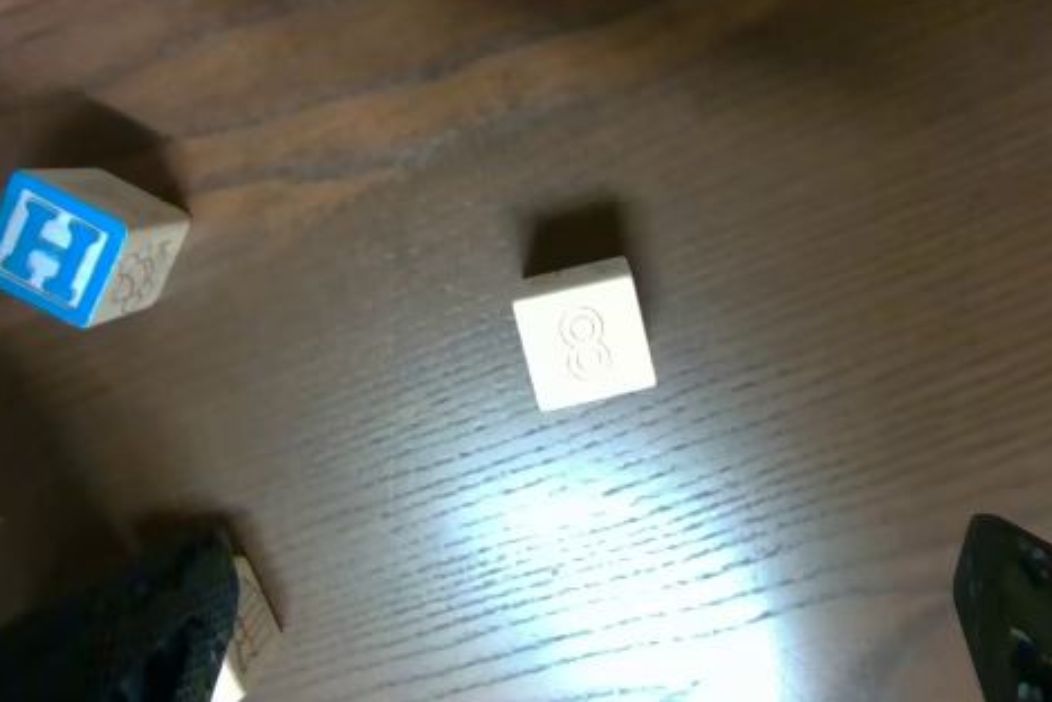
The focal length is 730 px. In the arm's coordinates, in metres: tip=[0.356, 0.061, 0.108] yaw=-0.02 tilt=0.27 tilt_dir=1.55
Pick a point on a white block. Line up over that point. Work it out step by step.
White block: pixel (575, 308)
Where the gripper would land: (582, 397)
Gap right in the image ~ -0.001 m
Gap up in the image ~ 0.023 m
Image right, in the arm's axes = (cos(yaw), sin(yaw)) = (cos(-0.02), sin(-0.02)) = (1.000, -0.020)
Image up, in the arm's axes = (-sin(yaw), cos(yaw)) = (0.020, 1.000)
Move = gap right * image right + gap up * image up = -0.001 * (1.000, -0.020) + 0.023 * (0.020, 1.000) = (-0.001, 0.023) m
Goal = tip + move = (0.356, 0.061) + (-0.001, 0.023) = (0.355, 0.084) m
Distance to move = sqrt((-0.001)**2 + 0.023**2) = 0.023 m
Lined up already (within 0.02 m)? 0.023 >= 0.02, so no
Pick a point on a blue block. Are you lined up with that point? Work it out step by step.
Blue block: pixel (57, 241)
Where the gripper would land: (582, 397)
Gap right in the image ~ -0.129 m
Gap up in the image ~ 0.039 m
Image right, in the arm's axes = (cos(yaw), sin(yaw)) = (cos(-0.02), sin(-0.02)) = (1.000, -0.020)
Image up, in the arm's axes = (-sin(yaw), cos(yaw)) = (0.020, 1.000)
Move = gap right * image right + gap up * image up = -0.129 * (1.000, -0.020) + 0.039 * (0.020, 1.000) = (-0.128, 0.042) m
Goal = tip + move = (0.356, 0.061) + (-0.128, 0.042) = (0.228, 0.103) m
Distance to move = sqrt((-0.128)**2 + 0.042**2) = 0.135 m
Lined up (within 0.02 m)? 0.135 >= 0.02, so no
